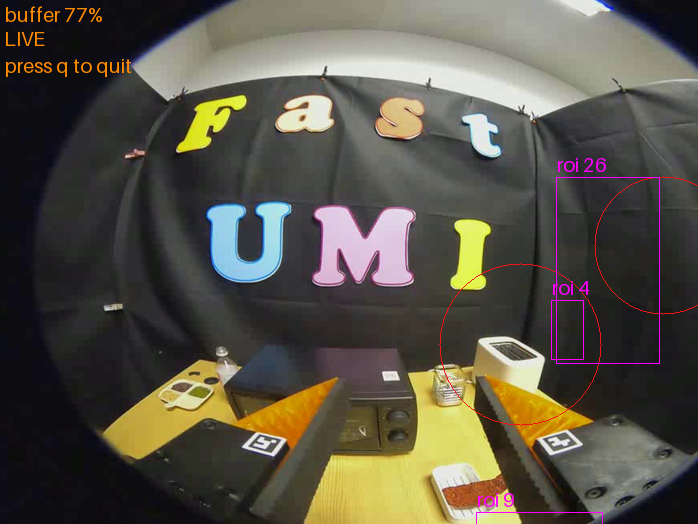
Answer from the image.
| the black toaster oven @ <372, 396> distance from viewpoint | 34.8 cm |
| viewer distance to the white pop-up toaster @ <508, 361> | 45.3 cm |
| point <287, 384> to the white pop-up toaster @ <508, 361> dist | 45.7 cm |
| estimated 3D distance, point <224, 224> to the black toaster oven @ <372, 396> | 81.7 cm |
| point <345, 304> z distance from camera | 89.1 cm |
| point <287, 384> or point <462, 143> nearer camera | point <287, 384> |
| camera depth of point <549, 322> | 84.8 cm |
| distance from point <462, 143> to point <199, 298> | 123.7 cm |
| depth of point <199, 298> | 85.4 cm |
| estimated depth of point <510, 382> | 43.8 cm |
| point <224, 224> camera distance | 87.5 cm |
